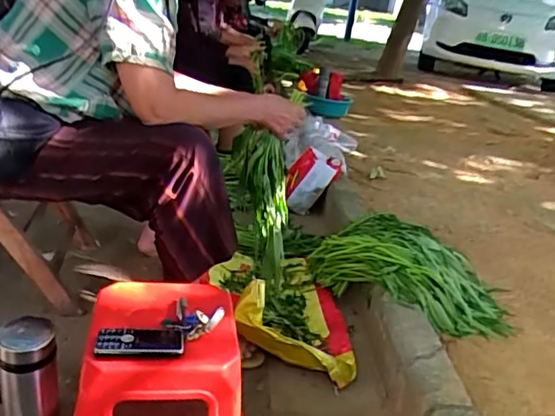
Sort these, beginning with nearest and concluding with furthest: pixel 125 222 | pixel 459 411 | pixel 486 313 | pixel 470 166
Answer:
pixel 459 411, pixel 486 313, pixel 125 222, pixel 470 166

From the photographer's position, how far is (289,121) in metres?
1.119

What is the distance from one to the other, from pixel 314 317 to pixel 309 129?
3.697 ft

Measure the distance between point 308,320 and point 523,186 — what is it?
1378 millimetres

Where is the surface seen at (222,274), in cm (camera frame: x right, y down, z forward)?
(-14.9, 17.8, 139.3)

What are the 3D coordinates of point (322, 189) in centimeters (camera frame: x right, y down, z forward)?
(15.2, -6.2, 173.7)

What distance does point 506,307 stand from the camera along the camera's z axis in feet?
4.349

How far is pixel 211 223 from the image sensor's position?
3.302 ft

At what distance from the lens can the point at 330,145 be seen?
227.5 cm

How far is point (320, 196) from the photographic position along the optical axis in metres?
1.742

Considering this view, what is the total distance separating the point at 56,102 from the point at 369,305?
81.8 centimetres

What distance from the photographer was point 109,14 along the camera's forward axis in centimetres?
87.4

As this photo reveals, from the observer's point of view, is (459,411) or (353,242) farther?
(353,242)

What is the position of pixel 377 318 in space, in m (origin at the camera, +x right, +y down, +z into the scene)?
(0.227, 0.250, 1.172)

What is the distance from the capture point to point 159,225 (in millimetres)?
1007

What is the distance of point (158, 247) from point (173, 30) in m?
0.418

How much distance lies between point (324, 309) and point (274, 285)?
0.520 feet

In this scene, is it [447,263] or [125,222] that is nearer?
[447,263]

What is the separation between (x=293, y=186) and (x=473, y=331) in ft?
2.652

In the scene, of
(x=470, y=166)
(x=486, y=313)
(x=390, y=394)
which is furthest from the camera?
(x=470, y=166)

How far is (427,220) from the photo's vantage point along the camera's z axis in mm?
1767

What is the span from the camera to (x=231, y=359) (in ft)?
2.510

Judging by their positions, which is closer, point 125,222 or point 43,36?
point 43,36
